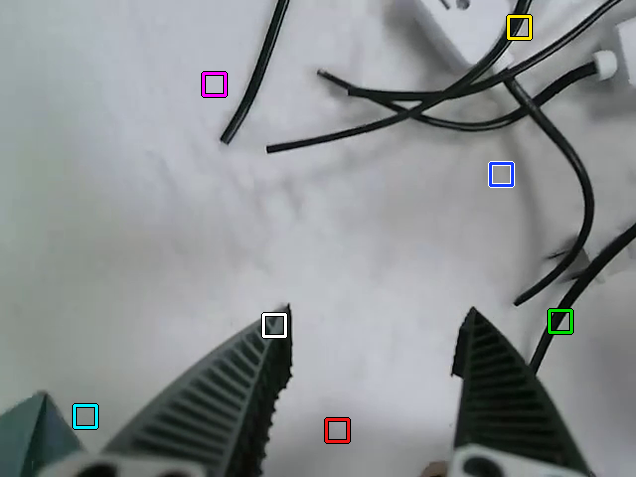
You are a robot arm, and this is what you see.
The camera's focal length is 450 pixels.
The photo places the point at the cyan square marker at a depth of 257 mm.
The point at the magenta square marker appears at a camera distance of 220 mm.
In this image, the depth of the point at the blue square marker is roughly 209 mm.
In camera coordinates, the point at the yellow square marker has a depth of 179 mm.
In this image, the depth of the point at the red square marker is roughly 239 mm.
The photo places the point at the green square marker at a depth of 211 mm.
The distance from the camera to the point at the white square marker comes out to 115 mm.
